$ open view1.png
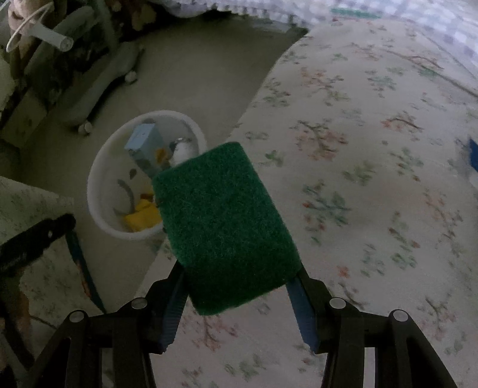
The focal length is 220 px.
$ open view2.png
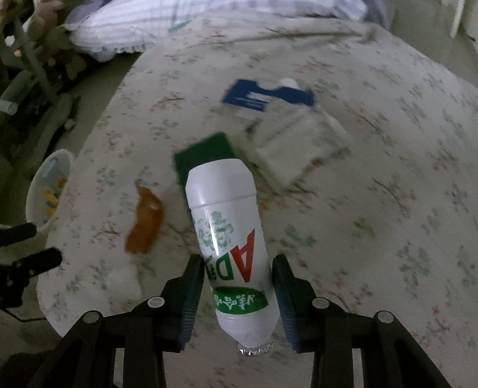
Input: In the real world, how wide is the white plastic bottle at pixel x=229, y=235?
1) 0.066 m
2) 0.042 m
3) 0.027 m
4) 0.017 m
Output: 3) 0.027 m
